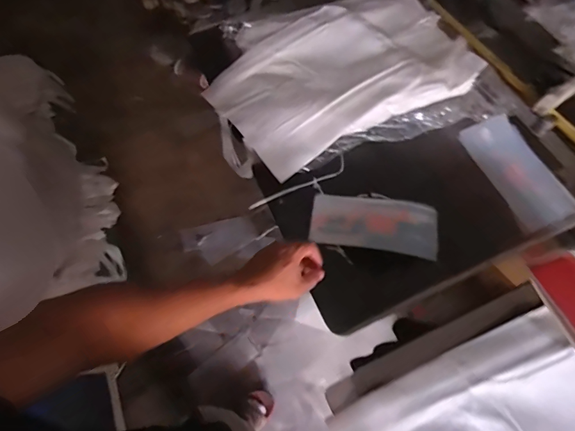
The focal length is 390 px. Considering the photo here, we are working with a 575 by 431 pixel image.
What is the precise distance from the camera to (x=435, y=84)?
33.31 inches

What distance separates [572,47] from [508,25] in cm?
18.0

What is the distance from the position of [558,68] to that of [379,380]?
93.5cm

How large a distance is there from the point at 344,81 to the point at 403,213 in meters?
0.32

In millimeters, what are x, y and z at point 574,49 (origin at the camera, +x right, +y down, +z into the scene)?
(682, -396, 927)

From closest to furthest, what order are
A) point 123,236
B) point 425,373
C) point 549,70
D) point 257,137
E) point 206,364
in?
1. point 425,373
2. point 257,137
3. point 549,70
4. point 206,364
5. point 123,236

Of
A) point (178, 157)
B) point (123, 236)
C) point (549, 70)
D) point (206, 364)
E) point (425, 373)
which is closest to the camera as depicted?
point (425, 373)

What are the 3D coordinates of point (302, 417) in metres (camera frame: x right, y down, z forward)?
(0.051, 0.702, 1.374)

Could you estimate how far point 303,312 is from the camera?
1.52 meters

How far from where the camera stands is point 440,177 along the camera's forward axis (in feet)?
2.69

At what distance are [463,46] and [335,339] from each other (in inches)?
42.45

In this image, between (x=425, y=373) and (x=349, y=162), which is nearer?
(x=425, y=373)

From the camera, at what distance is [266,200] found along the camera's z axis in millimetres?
806

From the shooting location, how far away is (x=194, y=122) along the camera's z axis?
1.84 meters

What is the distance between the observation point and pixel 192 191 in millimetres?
1840

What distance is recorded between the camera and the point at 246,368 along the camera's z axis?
1415 millimetres

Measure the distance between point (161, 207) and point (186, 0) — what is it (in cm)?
117.8

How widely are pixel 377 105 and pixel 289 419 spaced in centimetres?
110.5

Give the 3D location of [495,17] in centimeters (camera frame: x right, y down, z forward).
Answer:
(56.8, -54.1, 105.3)

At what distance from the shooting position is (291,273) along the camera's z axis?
568 mm

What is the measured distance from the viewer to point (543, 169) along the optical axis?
2.682 ft

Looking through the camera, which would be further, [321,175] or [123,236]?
[123,236]

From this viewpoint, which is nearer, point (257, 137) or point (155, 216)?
point (257, 137)
